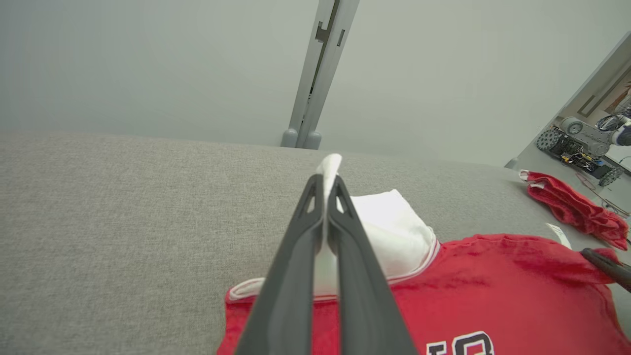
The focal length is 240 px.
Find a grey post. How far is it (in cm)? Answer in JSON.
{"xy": [320, 74], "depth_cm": 57.2}
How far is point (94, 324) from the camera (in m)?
0.13
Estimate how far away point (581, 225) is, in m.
0.40
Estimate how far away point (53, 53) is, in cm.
41.2
